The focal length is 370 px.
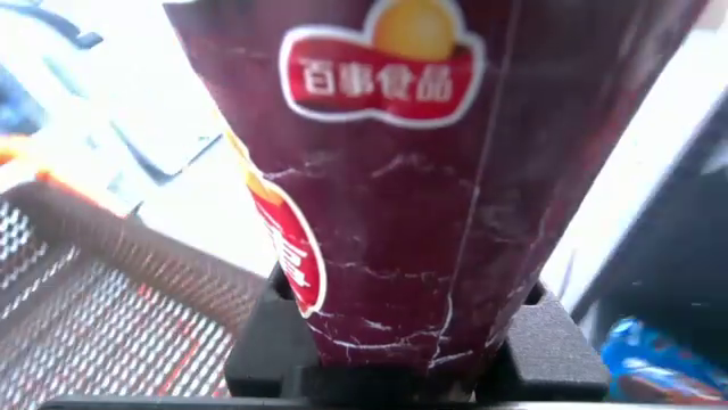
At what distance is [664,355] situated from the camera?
1.481ft

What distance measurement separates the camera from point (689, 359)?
0.446 metres
